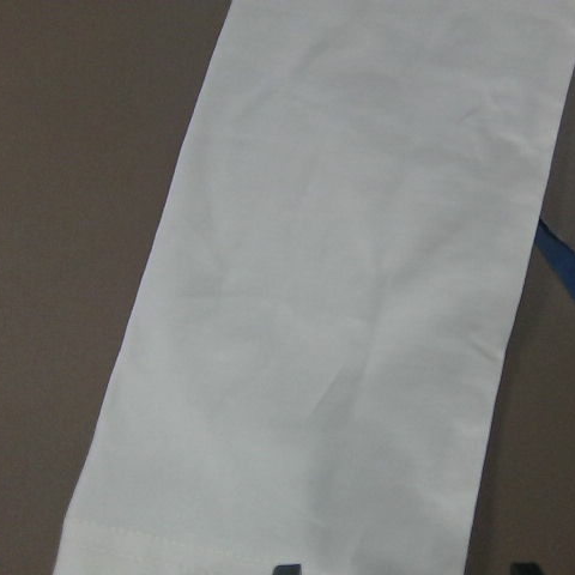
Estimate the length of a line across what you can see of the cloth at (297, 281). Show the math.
True size ≈ 12.7 cm
Edge pixels: (153, 249), (509, 329)
Apparent size = √((509 - 153)² + (329 - 249)²) = 365 px
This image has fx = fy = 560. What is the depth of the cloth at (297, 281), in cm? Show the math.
Distance = focal length × true size / apparent size = 560 × 12.7 / 365 = 19.5 cm
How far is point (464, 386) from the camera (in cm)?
18.3
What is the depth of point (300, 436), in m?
0.18
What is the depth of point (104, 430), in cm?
18.1
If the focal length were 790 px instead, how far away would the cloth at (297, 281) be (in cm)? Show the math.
Distance = focal length × true size / apparent size = 790 × 12.7 / 365 = 27.5 cm
